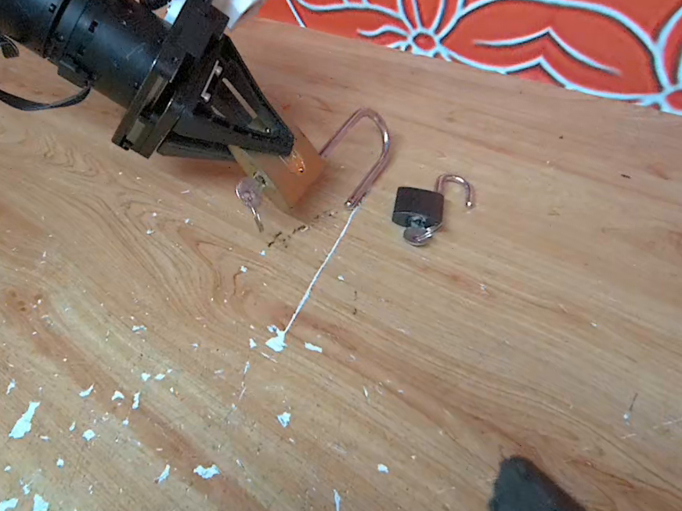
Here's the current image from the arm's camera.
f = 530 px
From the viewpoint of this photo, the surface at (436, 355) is 12 in away.
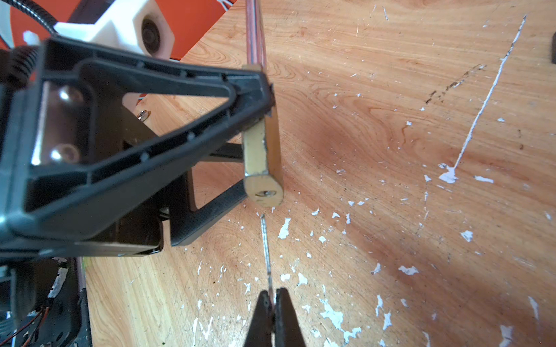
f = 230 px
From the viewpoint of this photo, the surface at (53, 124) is 3 in away.
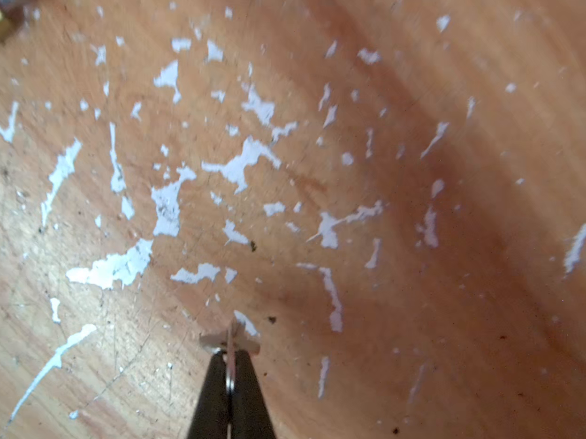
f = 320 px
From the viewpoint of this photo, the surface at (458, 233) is 7 in away.
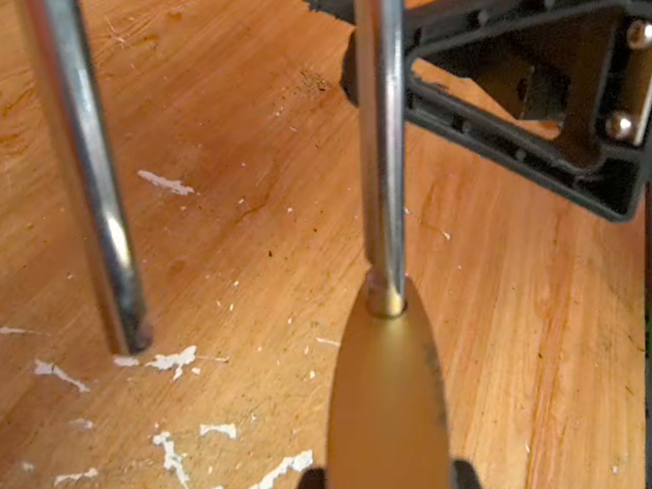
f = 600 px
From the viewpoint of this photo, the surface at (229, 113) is 14 in away.
